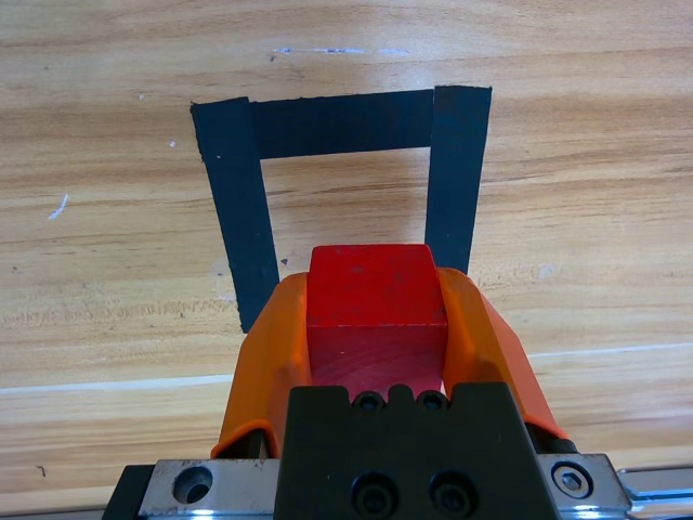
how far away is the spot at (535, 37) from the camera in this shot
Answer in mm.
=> 136
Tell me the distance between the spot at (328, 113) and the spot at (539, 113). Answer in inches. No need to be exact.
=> 3
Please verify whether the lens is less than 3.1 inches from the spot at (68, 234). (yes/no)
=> no
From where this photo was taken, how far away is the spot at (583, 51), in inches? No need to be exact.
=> 5
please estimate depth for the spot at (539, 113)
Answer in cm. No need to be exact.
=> 15
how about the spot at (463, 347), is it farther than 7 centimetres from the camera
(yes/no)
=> yes
